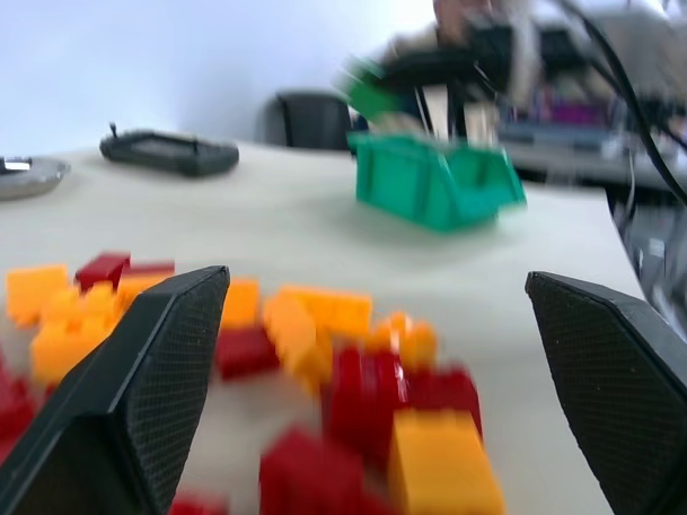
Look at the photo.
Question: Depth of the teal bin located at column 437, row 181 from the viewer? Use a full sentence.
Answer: The depth of the teal bin located at column 437, row 181 is 17.5 inches.

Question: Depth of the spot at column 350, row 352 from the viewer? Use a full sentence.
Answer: The depth of the spot at column 350, row 352 is 7.9 inches.

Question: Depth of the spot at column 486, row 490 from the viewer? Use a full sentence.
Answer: The depth of the spot at column 486, row 490 is 5.6 inches.

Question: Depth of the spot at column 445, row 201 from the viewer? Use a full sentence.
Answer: The depth of the spot at column 445, row 201 is 17.6 inches.

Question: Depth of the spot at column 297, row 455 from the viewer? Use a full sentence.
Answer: The depth of the spot at column 297, row 455 is 5.8 inches.

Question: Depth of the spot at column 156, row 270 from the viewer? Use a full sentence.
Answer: The depth of the spot at column 156, row 270 is 10.5 inches.

